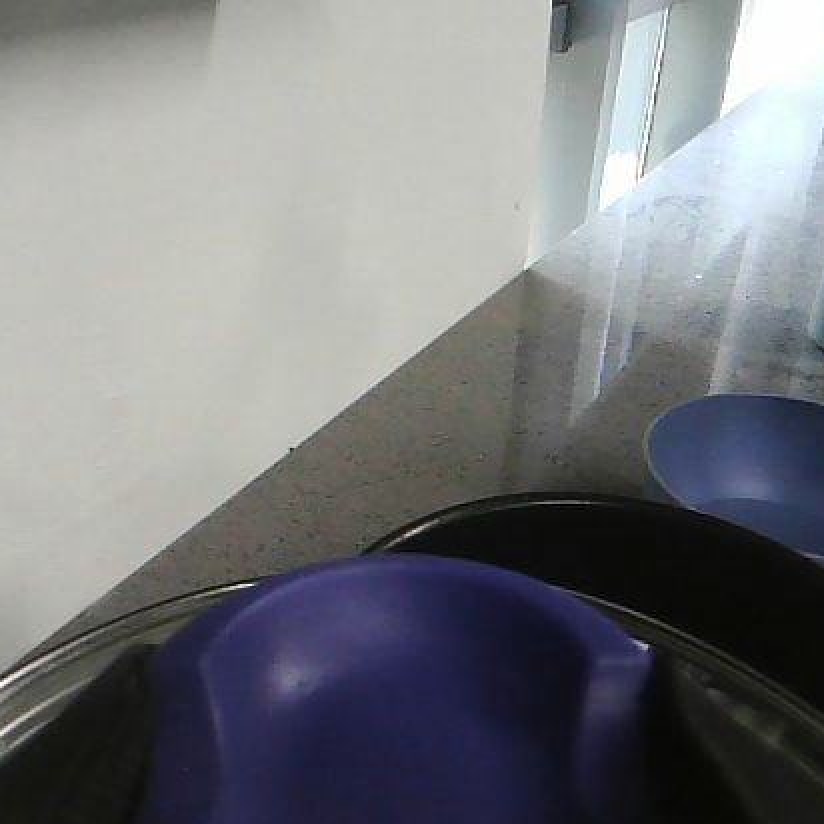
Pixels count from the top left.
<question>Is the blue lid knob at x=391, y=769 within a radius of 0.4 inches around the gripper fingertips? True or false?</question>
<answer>false</answer>
